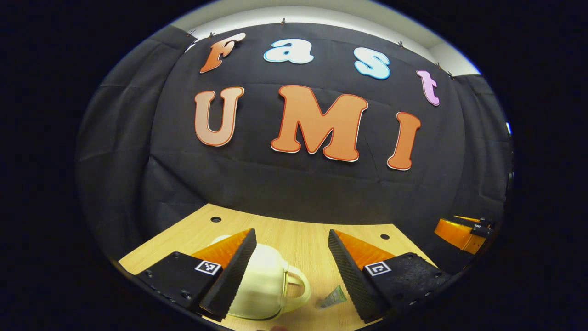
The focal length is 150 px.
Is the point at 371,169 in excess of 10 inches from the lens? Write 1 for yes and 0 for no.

1

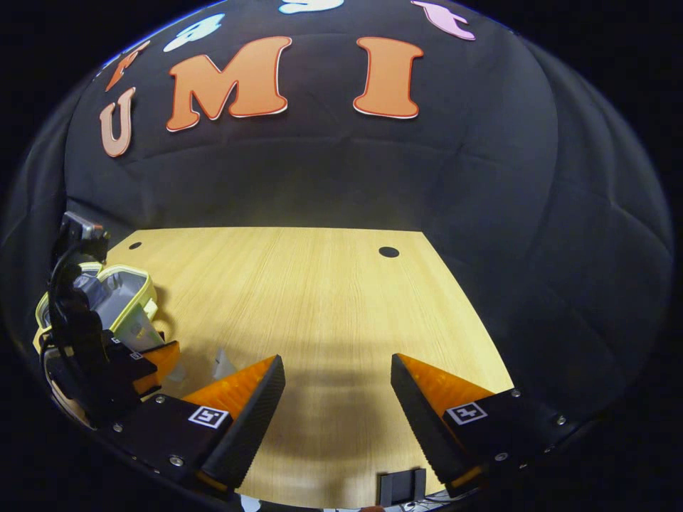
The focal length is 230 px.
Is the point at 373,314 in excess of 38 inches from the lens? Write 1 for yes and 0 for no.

0

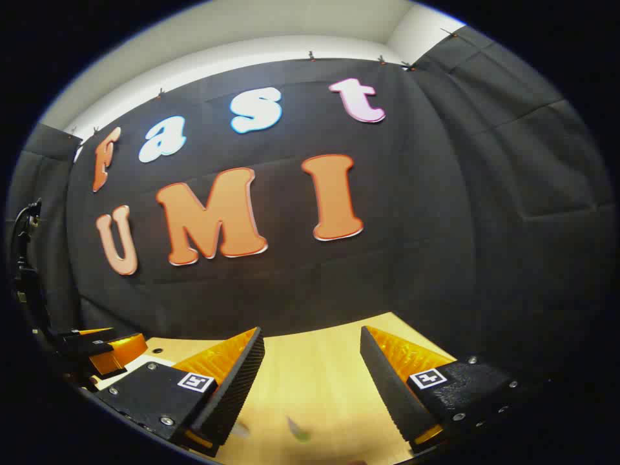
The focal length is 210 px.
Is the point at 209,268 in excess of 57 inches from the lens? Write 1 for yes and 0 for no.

0

